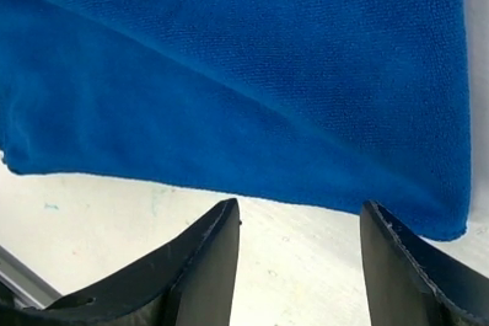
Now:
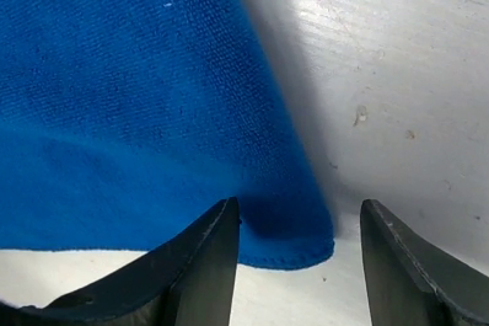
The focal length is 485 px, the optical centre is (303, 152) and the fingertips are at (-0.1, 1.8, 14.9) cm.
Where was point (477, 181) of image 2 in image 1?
out of view
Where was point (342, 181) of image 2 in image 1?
[474, 192]
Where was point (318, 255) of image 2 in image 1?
[449, 235]
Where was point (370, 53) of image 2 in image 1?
out of view
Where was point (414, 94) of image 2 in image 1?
out of view
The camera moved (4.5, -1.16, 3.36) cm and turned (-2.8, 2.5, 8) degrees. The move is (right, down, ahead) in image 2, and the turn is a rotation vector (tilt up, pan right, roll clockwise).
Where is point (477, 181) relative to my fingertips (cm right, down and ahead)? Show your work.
Same point in image 1: out of view, so can't triangulate
Depth by eye ≈ 13.5 cm
Right of the camera = (x − centre x) × depth ÷ focal length = (477 − 303) × 13.5 ÷ 485 = 4.8 cm
Down from the camera = (y − centre y) × depth ÷ focal length = (181 − 152) × 13.5 ÷ 485 = 0.8 cm
Offset = (right, down, depth) − fingertips = (4.8, 0.8, 13.5) − (-0.1, 1.8, 14.9) = (4.9, -1.0, -1.4) cm
Would the fingertips close on that exact spot? no
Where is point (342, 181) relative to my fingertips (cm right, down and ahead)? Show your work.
Same point in image 1: (474, 192)
Lens distortion: small
With the camera's turn undone = (474, 192) rotated by (2.8, -2.5, -8) degrees = (453, 146)
Shift in x = 453 − 342 = 111 px
Pixels from centre = 453 − 303 = 150 px
Depth = (focal length × move right − pixels from centre × move ahead) ÷ shift = (485 × 4.5 − 150 × 3.36) ÷ 111 = (2182.5 − 504) ÷ 111 = 1678.5 ÷ 111 = 15.1 cm
Right of the camera = (x − centre x) × depth ÷ focal length = (342 − 303) × 15.1 ÷ 485 = 1.2 cm
Down from the camera = (y − centre y) × depth ÷ focal length = (181 − 152) × 15.1 ÷ 485 = 0.9 cm
Offset = (right, down, depth) − fingertips = (1.2, 0.9, 15.1) − (-0.1, 1.8, 14.9) = (1.3, -0.9, 0.2) cm
Would the fingertips close on that exact spot? maybe
